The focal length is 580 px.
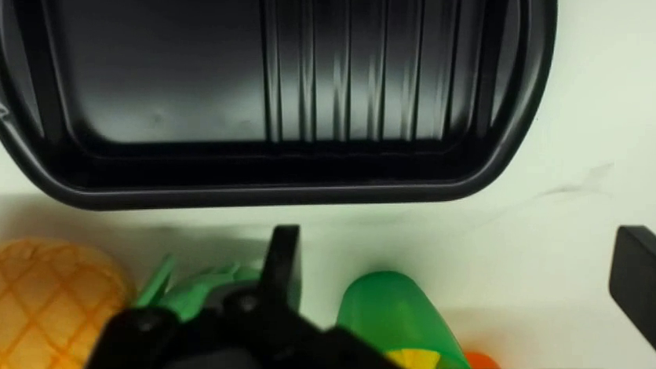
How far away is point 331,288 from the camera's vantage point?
0.35 metres

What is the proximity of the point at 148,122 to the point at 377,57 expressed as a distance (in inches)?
4.79

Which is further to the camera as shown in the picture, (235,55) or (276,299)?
(235,55)

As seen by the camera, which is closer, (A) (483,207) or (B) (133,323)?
(B) (133,323)

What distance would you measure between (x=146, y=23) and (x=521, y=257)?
0.806 feet

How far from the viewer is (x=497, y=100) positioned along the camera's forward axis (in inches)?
11.07

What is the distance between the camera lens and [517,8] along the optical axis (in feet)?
0.86

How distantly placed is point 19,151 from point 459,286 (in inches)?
9.87

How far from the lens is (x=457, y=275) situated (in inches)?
13.67

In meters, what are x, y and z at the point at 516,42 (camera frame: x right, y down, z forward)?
(0.089, -0.067, 0.269)

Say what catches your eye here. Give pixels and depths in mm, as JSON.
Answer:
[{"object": "black tray", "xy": [165, 31], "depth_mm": 277}]

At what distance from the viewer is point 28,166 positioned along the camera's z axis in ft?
0.91

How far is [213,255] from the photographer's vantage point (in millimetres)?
333

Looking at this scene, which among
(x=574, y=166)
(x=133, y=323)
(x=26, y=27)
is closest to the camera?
(x=133, y=323)

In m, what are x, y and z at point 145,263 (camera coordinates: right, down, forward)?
(-0.105, 0.045, 0.335)

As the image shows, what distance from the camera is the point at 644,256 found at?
137mm

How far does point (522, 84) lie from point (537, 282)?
14.0cm

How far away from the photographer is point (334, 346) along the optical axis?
0.10 m
